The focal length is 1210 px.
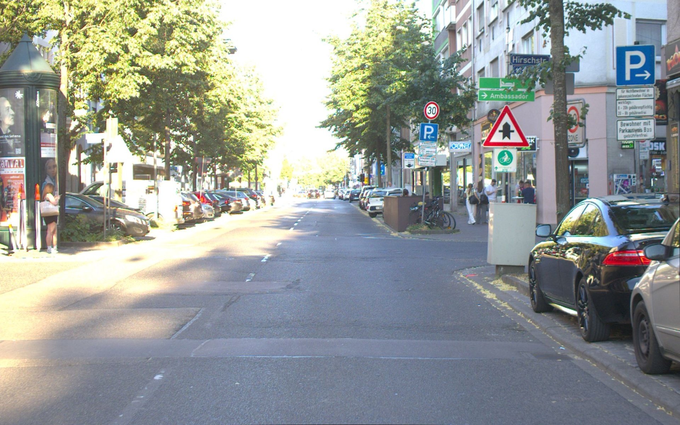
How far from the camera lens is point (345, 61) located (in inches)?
2688

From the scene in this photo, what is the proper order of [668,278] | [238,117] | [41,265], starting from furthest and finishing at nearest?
[238,117] > [41,265] > [668,278]

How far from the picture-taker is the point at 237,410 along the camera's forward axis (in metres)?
8.43

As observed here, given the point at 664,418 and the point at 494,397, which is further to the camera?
the point at 494,397

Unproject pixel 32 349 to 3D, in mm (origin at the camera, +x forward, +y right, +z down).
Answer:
(11687, -2936, 1350)

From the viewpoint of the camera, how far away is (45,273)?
22197 millimetres

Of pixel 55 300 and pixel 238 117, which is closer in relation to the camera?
pixel 55 300

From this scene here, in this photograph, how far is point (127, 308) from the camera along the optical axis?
51.8ft

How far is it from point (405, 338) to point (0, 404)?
515 cm

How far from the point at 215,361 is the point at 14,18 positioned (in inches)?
1005

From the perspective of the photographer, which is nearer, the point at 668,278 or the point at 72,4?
the point at 668,278

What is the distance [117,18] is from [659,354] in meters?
25.7

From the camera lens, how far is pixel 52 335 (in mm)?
12742

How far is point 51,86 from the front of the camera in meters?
30.2

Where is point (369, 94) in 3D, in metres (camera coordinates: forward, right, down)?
(66.52, 1.77, -6.21)

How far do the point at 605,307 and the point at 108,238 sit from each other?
79.1 ft

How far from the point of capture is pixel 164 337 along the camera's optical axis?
1249cm

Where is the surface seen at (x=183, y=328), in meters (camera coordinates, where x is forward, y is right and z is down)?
(13.27, -1.68, 1.31)

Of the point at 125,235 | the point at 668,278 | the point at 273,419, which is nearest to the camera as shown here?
the point at 273,419

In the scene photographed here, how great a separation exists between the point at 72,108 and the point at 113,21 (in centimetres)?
265

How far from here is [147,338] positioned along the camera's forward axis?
41.1 ft

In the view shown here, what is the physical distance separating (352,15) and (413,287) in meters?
49.7

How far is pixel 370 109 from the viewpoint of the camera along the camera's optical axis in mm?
66939
